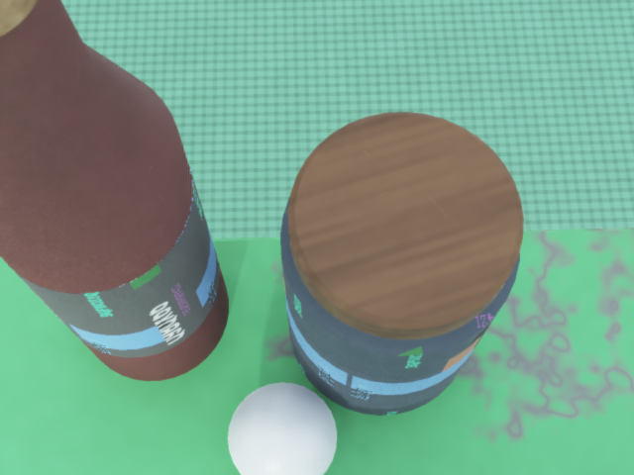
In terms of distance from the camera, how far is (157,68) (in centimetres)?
132.2

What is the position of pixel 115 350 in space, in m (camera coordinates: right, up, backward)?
(-0.070, -0.039, -0.311)

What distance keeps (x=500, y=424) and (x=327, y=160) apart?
0.150 m

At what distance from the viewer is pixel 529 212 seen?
4.066 feet

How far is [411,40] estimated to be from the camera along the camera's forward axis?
52.77 inches

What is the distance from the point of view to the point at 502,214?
0.250m

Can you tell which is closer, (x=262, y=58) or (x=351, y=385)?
(x=351, y=385)

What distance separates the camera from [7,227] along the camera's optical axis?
21.9 centimetres

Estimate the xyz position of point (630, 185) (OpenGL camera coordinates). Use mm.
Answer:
(438, 73, -1254)

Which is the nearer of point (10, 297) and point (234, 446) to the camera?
point (234, 446)

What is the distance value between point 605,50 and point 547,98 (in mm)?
124

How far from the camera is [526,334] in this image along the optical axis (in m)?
0.363

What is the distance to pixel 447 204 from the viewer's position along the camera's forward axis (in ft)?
0.825

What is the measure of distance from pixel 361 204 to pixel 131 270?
0.066 m

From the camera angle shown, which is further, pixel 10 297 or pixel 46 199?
pixel 10 297

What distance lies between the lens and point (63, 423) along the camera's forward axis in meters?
0.351

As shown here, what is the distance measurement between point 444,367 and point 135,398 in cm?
13.3

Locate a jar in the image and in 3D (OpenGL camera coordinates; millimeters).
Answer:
(396, 258), at (22, -6, -246)
